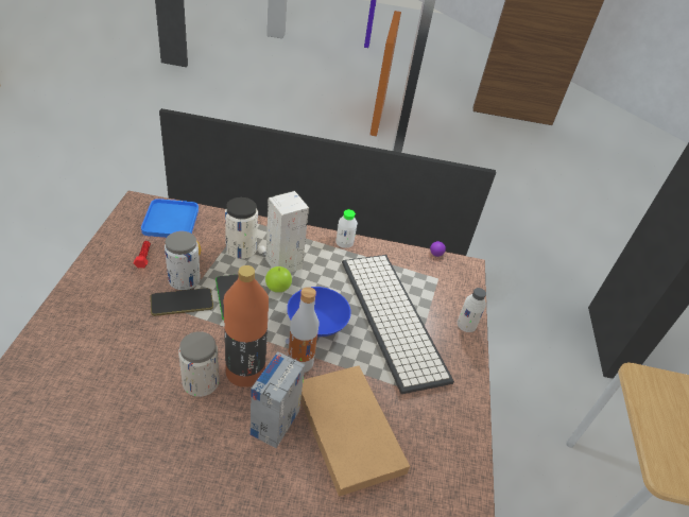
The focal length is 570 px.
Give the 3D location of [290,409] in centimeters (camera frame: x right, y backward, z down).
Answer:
(-10.7, -113.1, 29.9)

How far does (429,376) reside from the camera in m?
1.31

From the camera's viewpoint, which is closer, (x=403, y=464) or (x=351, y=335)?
(x=403, y=464)

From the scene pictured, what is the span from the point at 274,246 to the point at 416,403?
52.5 centimetres

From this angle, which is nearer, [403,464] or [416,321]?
[403,464]

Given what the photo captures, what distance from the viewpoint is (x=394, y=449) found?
114.3 centimetres

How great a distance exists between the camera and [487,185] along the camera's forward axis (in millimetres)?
1834

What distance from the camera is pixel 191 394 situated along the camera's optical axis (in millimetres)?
1201

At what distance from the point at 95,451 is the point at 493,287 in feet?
6.53

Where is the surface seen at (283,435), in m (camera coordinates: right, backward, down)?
(-0.124, -1.166, 0.363)

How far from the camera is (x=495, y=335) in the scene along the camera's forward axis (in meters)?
2.46

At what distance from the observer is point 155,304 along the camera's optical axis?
137.1 cm

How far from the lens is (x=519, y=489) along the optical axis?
6.409 feet

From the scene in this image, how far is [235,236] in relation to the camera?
4.848 feet

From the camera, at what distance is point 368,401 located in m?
1.22

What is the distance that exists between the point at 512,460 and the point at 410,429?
0.99m

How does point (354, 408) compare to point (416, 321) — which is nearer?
point (354, 408)

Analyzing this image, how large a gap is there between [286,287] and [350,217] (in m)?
0.28

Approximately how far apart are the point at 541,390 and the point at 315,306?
1.26 metres

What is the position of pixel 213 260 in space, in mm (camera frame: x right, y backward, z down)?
(-349, -1519, 6)

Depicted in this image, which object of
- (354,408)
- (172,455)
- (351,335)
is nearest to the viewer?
(172,455)

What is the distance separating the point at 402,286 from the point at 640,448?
79.9 cm

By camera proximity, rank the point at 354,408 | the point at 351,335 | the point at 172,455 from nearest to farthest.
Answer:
the point at 172,455
the point at 354,408
the point at 351,335
